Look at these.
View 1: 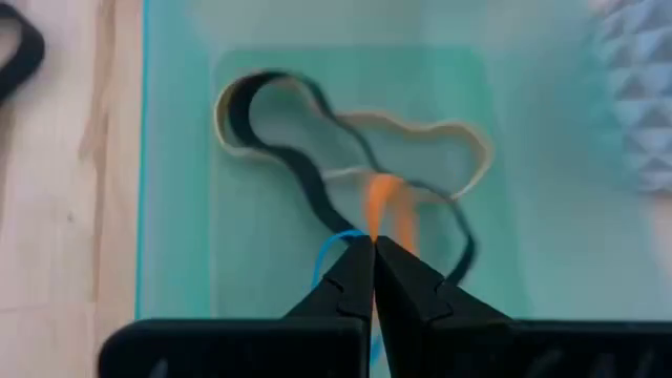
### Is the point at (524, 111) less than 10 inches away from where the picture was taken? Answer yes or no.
yes

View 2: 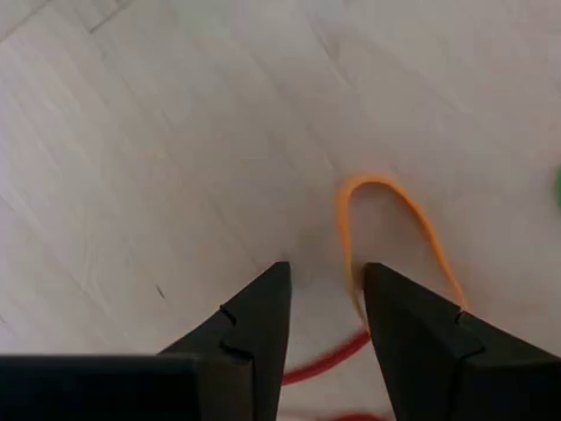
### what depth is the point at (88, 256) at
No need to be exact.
~4 inches

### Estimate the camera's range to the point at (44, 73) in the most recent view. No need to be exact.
~4 inches

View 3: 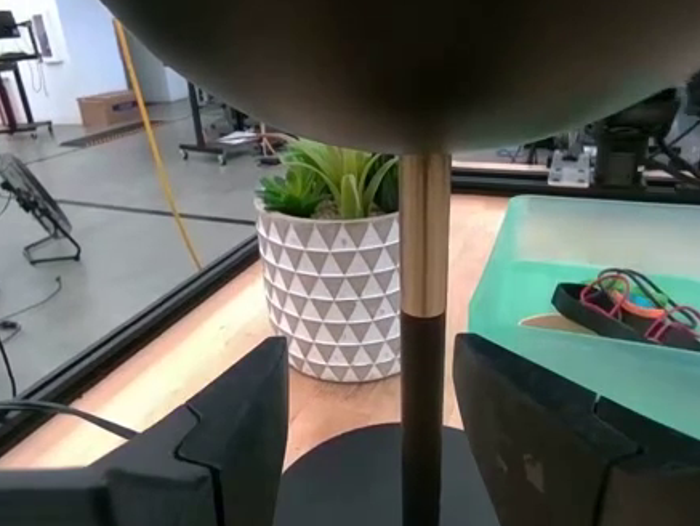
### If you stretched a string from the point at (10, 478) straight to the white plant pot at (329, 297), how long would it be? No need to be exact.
~13 inches

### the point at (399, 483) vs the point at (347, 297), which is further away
the point at (347, 297)

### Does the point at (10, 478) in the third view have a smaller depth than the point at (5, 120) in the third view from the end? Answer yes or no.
yes

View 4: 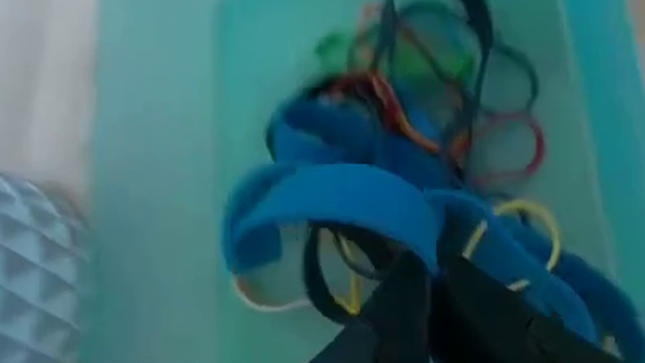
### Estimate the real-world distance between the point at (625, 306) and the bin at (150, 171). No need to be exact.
~8 inches

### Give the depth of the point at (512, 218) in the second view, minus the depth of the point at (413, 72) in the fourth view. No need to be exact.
-4 inches

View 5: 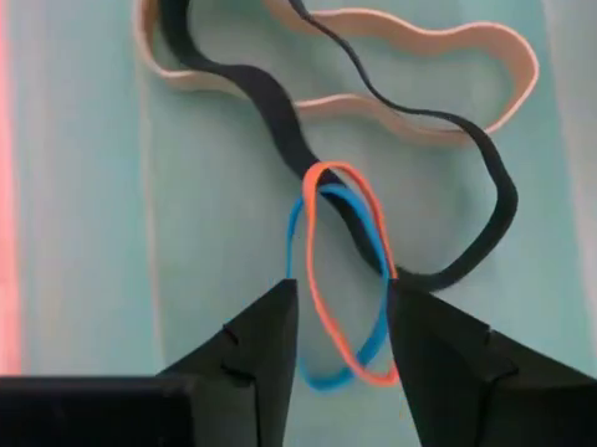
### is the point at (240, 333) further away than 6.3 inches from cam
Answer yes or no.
no

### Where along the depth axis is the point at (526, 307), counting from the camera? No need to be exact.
~6 inches

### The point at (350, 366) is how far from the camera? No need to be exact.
~6 inches

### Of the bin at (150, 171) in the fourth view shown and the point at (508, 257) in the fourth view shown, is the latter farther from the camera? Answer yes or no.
no

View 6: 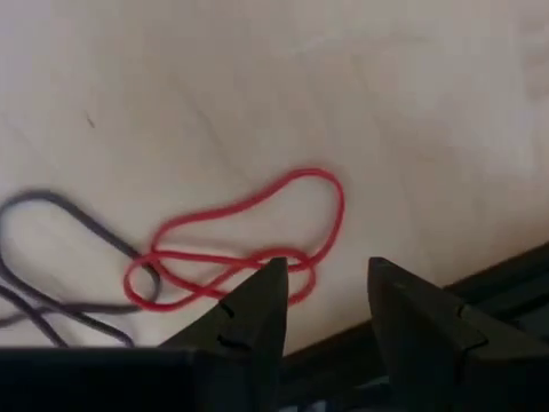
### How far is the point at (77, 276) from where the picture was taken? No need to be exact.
~6 inches

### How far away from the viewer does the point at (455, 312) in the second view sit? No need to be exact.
~3 inches

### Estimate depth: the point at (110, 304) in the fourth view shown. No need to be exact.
~10 inches

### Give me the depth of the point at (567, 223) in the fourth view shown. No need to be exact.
~7 inches

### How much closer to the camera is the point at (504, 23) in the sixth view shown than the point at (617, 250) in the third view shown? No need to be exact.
16 inches

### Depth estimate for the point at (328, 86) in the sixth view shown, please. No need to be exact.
~4 inches

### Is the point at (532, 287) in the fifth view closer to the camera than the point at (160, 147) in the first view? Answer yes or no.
yes

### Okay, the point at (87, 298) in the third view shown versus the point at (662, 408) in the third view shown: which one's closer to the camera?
the point at (662, 408) in the third view shown

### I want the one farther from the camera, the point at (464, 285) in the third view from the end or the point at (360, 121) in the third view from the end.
the point at (360, 121) in the third view from the end

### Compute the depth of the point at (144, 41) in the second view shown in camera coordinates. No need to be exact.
~4 inches

